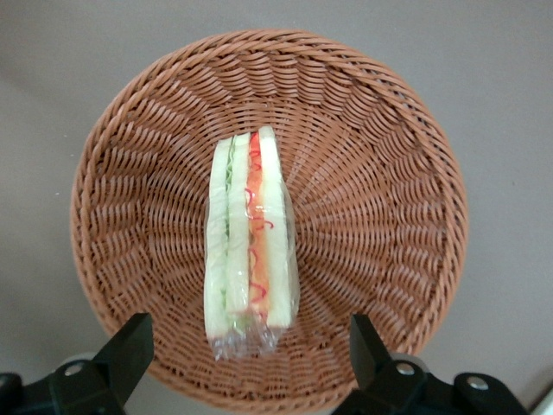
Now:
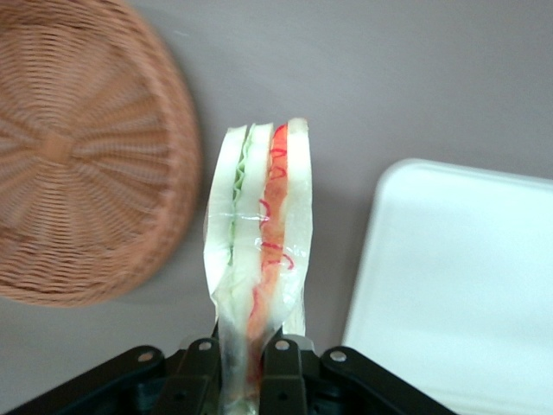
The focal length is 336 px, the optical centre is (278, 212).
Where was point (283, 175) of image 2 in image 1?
moved
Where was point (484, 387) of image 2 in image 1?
out of view
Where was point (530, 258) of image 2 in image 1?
out of view
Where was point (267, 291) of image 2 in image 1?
moved
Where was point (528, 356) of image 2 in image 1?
out of view
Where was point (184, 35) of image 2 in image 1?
hidden
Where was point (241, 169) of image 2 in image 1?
moved
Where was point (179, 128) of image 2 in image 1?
[443, 293]
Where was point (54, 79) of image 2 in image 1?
[299, 164]
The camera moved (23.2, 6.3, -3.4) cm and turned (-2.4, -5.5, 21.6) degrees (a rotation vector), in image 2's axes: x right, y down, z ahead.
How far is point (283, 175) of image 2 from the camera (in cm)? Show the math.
Match in image 1: it moved, so can't triangulate
Estimated depth ≈ 16.0 cm
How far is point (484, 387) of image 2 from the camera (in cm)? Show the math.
Match in image 1: out of view, so can't triangulate
Estimated depth ≈ 37.4 cm
